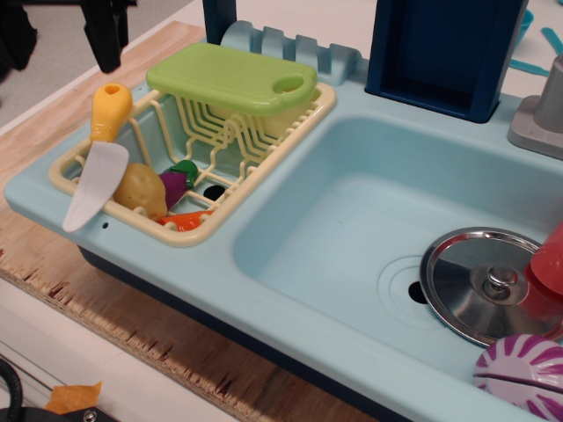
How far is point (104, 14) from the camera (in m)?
0.28
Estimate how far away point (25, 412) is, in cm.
26.6
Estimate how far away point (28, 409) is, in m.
0.27
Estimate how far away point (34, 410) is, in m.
0.27
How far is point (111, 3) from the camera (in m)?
0.28
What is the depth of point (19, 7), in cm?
30.9
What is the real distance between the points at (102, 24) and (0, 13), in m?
0.06
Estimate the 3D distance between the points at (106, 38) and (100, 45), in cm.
0.7
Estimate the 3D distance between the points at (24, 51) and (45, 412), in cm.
20.3
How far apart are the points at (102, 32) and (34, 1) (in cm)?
3.9
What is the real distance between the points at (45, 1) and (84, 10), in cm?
2.7
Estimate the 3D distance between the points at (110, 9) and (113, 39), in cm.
1.7
